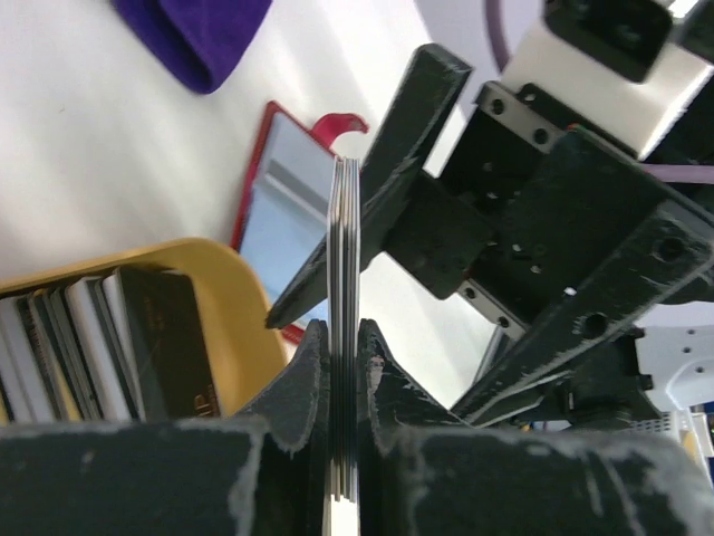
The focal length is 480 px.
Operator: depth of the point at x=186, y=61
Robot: 10.9 in
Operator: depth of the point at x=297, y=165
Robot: 13.4 in
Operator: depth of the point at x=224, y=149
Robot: 11.7 in
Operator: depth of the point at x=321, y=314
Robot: 12.9 in
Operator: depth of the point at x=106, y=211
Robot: 9.0 in
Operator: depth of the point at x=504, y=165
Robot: 7.5 in
